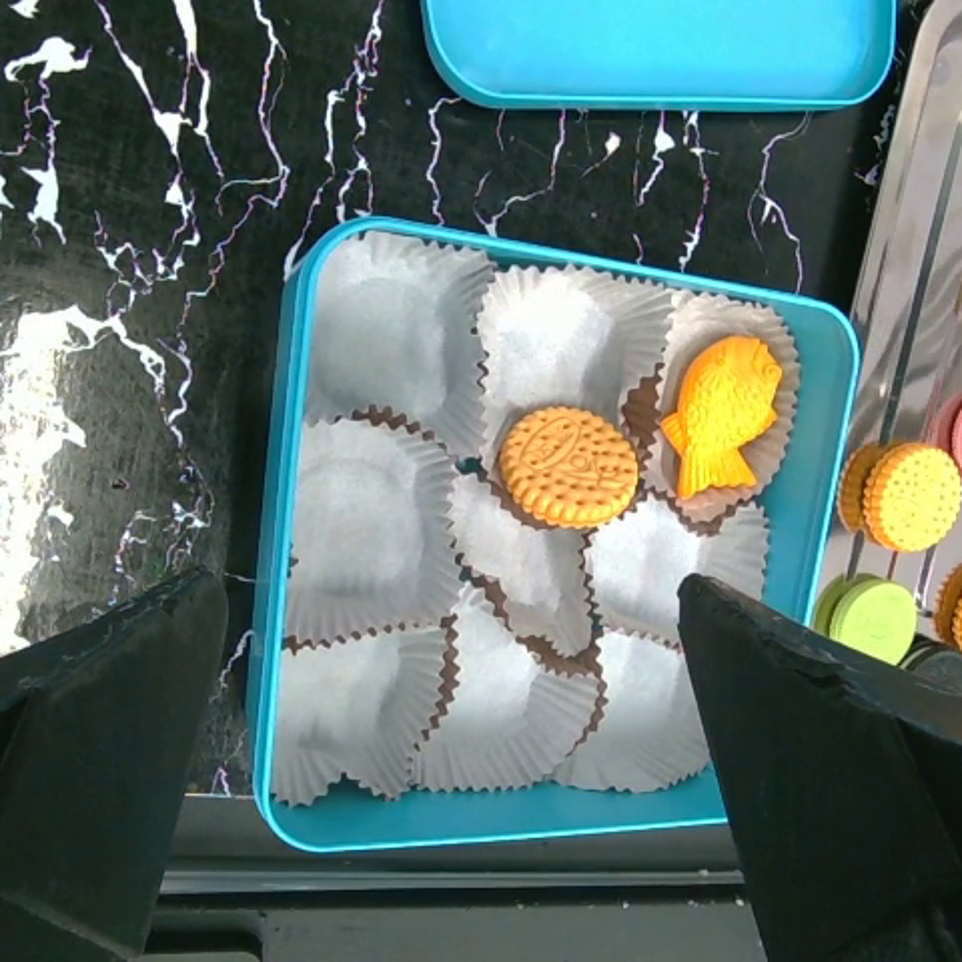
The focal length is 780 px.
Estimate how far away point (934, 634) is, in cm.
37.2
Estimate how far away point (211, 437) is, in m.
0.26
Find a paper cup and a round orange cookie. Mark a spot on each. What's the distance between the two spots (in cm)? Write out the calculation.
Paper cup: at (375, 570), depth ≈ 26.2 cm
Round orange cookie: at (568, 469), depth ≈ 26.3 cm
Gap across the image ≈ 7.3 cm
Depth gap = 26.3 - 26.2 = 0.1 cm
Distance = sqrt(gap across the image^2 + depth gap^2) = sqrt(7.3^2 + 0.1^2) = 7.3 cm
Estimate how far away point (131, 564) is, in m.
0.25
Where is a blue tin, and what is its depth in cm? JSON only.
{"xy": [345, 820], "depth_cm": 24.6}
